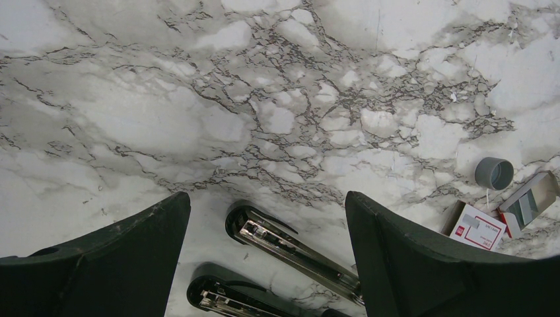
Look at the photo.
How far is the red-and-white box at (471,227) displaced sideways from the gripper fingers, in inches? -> For the red-and-white box at (471,227): 8.0 inches to the right.
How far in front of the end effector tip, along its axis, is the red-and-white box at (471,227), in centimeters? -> About 5.4 centimeters.
